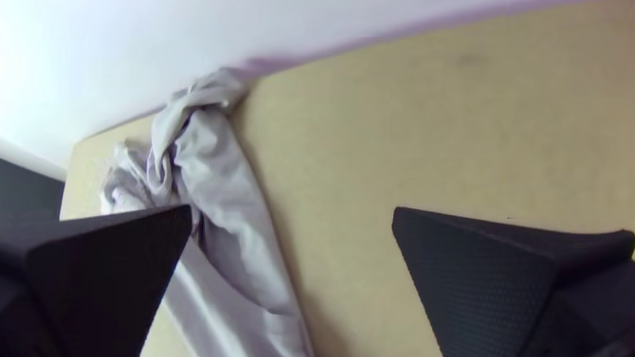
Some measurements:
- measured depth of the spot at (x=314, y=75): 337 mm
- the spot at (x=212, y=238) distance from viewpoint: 338 mm
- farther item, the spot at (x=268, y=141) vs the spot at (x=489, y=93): the spot at (x=268, y=141)
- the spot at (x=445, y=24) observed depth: 313 mm
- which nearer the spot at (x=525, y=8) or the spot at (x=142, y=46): the spot at (x=525, y=8)
